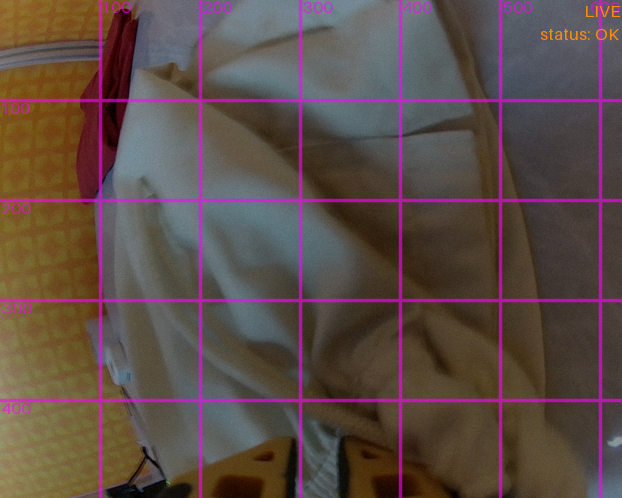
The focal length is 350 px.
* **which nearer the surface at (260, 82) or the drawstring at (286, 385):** the drawstring at (286, 385)
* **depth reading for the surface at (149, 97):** 14cm
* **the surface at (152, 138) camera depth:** 13cm
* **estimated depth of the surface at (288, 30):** 11cm
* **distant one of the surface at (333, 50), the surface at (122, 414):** the surface at (122, 414)
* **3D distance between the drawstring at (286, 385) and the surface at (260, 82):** 10cm
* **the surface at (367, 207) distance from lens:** 10cm
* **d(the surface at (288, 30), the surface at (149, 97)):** 7cm
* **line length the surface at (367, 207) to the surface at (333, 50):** 5cm
